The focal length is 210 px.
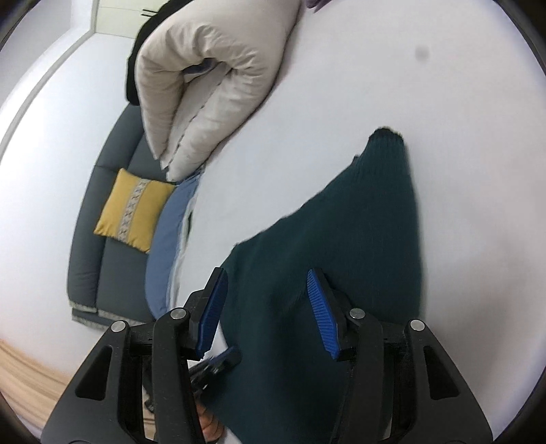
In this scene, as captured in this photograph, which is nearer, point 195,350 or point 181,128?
point 195,350

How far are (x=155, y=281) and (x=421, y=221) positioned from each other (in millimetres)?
921

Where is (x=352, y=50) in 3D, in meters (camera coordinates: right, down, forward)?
(0.110, -0.218, 0.190)

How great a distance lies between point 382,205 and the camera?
0.12 metres

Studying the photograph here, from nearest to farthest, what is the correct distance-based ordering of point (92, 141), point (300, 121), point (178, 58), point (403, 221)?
point (403, 221) → point (300, 121) → point (178, 58) → point (92, 141)

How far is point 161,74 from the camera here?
375 mm

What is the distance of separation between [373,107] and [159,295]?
35.43 inches

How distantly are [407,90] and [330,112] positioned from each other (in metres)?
0.10

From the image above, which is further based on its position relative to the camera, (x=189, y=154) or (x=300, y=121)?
(x=189, y=154)

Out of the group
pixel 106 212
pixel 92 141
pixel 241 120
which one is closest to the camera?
pixel 241 120

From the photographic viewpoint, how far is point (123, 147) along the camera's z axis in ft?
3.65

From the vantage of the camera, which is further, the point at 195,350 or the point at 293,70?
the point at 293,70

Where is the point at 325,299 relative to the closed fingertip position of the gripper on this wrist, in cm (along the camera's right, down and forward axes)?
(2.6, 0.0, -3.9)

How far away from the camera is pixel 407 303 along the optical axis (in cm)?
9.2

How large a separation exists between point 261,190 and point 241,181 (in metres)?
0.10

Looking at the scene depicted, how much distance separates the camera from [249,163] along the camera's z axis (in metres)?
0.38

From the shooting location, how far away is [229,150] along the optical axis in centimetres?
53.7

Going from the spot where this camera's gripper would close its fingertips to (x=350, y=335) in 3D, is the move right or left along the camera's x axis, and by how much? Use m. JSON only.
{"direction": "right", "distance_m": 0.031}

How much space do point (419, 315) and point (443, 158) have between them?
0.10m

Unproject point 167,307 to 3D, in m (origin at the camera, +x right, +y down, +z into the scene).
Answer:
(-0.385, 0.337, 0.702)

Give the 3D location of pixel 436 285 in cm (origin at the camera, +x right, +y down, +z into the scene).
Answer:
(9.5, 3.7, 8.5)

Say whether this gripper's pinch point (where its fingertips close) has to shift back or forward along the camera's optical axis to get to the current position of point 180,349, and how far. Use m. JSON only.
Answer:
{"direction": "back", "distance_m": 0.071}

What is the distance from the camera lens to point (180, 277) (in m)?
0.72

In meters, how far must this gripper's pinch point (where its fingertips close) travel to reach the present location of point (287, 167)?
0.17

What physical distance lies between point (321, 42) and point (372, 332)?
406 millimetres

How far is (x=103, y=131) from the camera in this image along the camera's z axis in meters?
1.15

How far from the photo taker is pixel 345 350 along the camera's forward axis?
62 mm
